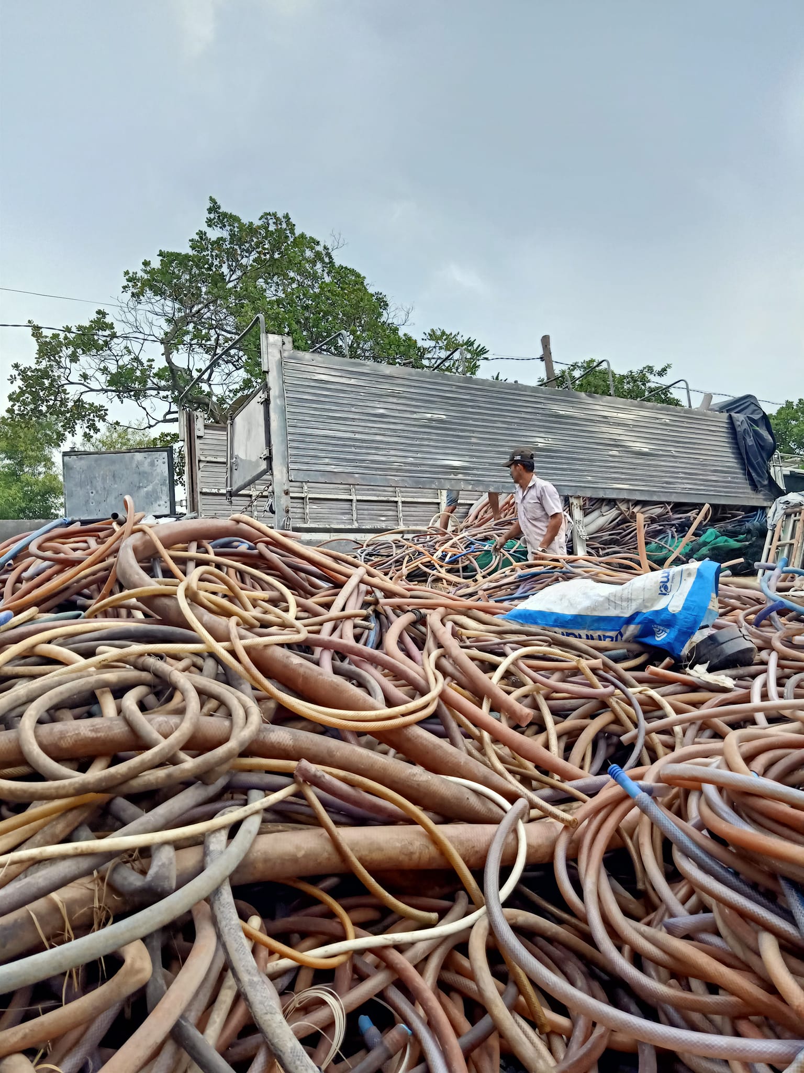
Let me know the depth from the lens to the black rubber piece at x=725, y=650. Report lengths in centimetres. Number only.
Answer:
268.5
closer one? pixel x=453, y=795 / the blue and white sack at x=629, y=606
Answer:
pixel x=453, y=795
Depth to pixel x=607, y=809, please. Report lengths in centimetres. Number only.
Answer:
187.0
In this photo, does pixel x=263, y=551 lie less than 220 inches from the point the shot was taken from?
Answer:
Yes.
